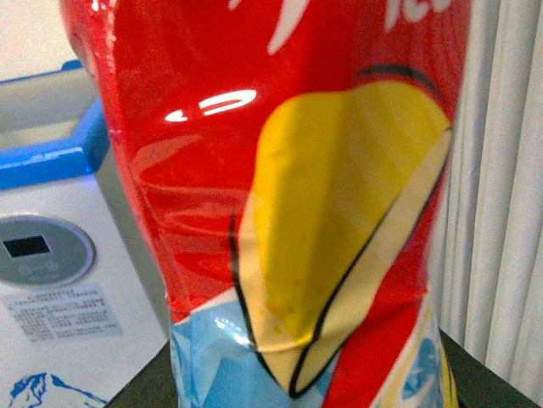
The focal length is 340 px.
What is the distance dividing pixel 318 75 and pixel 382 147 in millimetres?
22

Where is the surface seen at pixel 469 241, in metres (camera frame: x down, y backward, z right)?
(0.045, -0.444, 0.262)

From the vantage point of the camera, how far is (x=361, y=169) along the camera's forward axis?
74 millimetres

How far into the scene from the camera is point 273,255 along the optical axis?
72mm

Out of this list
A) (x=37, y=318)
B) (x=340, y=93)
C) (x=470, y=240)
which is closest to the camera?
(x=340, y=93)

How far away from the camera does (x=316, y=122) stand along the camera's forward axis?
6.9cm

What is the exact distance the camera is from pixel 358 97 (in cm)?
7.0

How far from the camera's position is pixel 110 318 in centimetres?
33.3

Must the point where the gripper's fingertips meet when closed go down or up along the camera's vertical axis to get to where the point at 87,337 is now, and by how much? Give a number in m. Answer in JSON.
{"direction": "down", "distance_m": 0.109}

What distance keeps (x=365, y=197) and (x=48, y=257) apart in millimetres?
305

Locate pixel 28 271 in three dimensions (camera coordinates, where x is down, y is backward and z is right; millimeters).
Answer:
(56, -295, -215)

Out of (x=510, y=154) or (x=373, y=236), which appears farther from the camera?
(x=510, y=154)

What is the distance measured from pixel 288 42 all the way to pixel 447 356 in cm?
7.0

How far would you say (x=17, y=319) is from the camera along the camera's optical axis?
324 mm

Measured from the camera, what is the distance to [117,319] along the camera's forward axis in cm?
33.5

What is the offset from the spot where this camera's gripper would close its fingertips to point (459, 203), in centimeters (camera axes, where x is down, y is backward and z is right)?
(-2.8, -34.0, 23.8)

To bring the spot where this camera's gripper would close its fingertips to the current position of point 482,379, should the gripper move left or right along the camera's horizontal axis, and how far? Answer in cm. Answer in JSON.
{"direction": "right", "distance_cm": 3.1}

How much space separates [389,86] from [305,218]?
0.113ft

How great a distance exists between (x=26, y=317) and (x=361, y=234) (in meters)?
0.370

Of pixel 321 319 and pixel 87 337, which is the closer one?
pixel 321 319

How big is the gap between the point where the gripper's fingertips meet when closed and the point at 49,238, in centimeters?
26.4

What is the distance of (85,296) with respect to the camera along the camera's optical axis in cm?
31.5

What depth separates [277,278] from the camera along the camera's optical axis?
7.2cm

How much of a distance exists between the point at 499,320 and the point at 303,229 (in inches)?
18.97

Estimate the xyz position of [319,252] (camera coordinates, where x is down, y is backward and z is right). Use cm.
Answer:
(1.0, -7.3, 1.0)

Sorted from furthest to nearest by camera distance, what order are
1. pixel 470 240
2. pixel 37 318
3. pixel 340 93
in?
1. pixel 470 240
2. pixel 37 318
3. pixel 340 93

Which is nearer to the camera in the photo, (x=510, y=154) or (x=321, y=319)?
(x=321, y=319)
